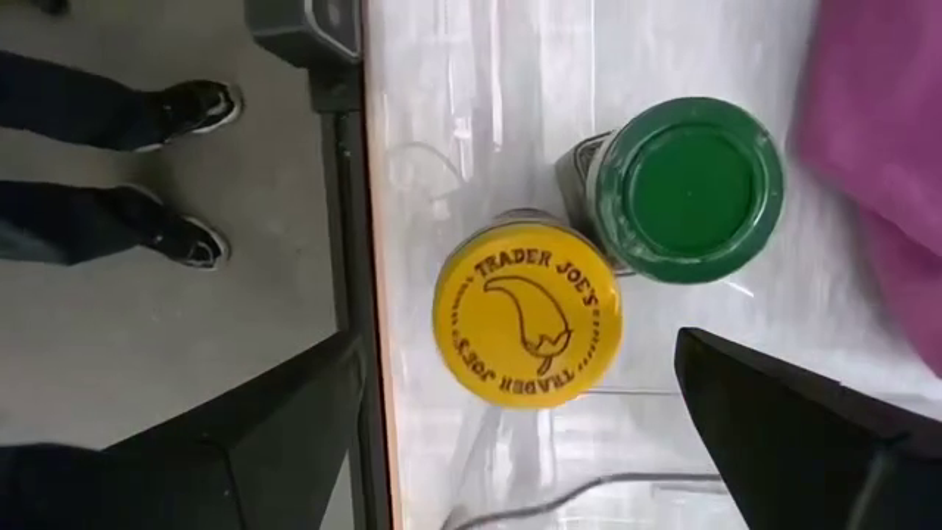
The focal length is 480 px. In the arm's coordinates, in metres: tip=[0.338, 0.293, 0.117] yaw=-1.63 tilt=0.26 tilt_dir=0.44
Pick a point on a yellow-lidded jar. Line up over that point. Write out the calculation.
Yellow-lidded jar: pixel (526, 320)
Going straight down, the gripper lands at: (527, 336)
Offset right in the image ≈ 0.000 m
Offset up in the image ≈ 0.004 m
Image right, in the arm's axes = (cos(yaw), sin(yaw)) = (cos(-1.63), sin(-1.63)) = (-0.059, -0.998)
Image up, in the arm's axes = (-sin(yaw), cos(yaw)) = (0.998, -0.059)
Move = offset right × image right + offset up × image up = 0.000 × (-0.059, -0.998) + 0.004 × (0.998, -0.059) = (0.004, 0.000) m
Goal = tip + move = (0.338, 0.293) + (0.004, 0.000) = (0.342, 0.293) m
Distance to move = √(0.004² + 0.000²) = 0.004 m
Lined up already (within 0.02 m)? 0.004 < 0.02, so yes
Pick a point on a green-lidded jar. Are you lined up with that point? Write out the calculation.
Green-lidded jar: pixel (692, 186)
Going straight down, the gripper lands at: (527, 336)
Offset right in the image ≈ 0.037 m
Offset up in the image ≈ 0.037 m
Image right, in the arm's axes = (cos(yaw), sin(yaw)) = (cos(-1.63), sin(-1.63)) = (-0.059, -0.998)
Image up, in the arm's axes = (-sin(yaw), cos(yaw)) = (0.998, -0.059)
Move = offset right × image right + offset up × image up = 0.037 × (-0.059, -0.998) + 0.037 × (0.998, -0.059) = (0.035, -0.039) m
Goal = tip + move = (0.338, 0.293) + (0.035, -0.039) = (0.373, 0.254) m
Distance to move = √(0.035² + (-0.039)²) = 0.052 m
Lined up (within 0.02 m)? 0.052 ≥ 0.02, so no
